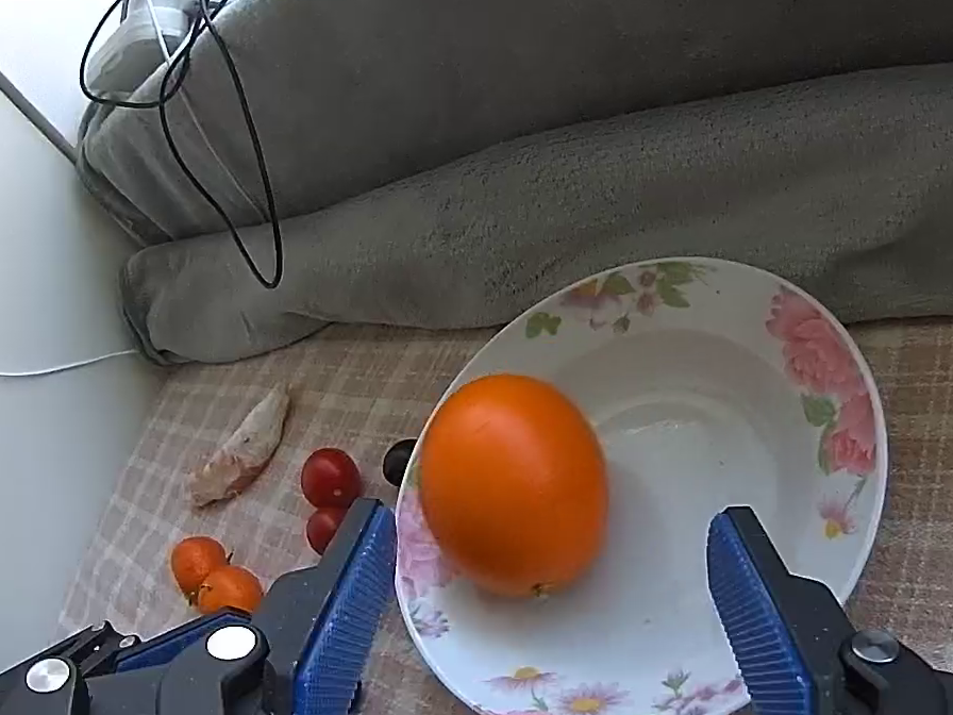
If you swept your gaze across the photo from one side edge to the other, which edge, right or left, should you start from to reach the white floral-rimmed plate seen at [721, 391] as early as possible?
right
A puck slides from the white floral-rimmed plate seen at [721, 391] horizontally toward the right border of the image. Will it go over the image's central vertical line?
no
